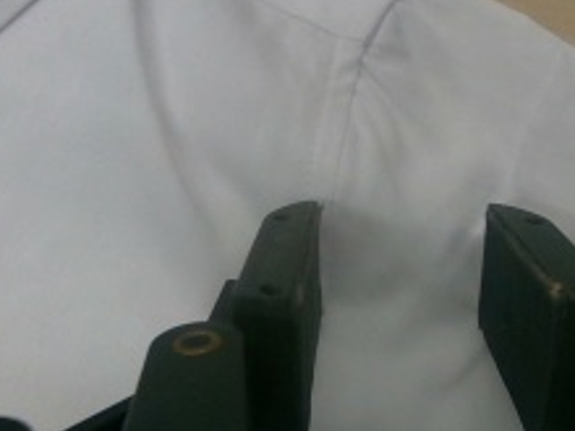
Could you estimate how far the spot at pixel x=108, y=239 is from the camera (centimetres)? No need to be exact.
Maybe 12cm.
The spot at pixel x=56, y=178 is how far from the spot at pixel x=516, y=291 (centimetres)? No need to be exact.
Around 10cm, point to point.
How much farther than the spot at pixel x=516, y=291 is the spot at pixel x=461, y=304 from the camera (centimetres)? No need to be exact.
That's about 3cm.
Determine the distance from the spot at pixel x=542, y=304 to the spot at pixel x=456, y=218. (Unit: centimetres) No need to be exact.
5cm
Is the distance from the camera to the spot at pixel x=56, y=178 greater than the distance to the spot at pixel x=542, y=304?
Yes.
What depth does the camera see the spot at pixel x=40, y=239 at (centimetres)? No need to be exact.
About 12cm.
